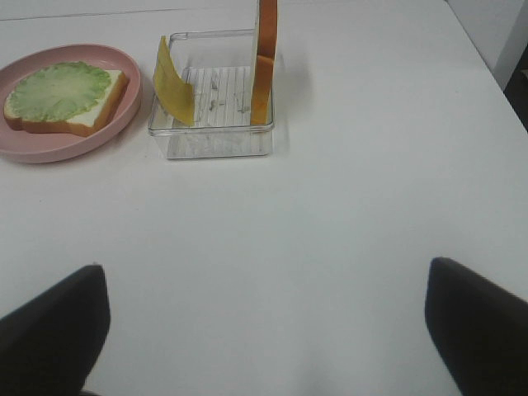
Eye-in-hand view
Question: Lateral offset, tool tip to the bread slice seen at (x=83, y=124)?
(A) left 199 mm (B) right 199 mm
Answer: A

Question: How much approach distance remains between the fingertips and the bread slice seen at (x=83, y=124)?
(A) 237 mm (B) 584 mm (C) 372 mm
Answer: C

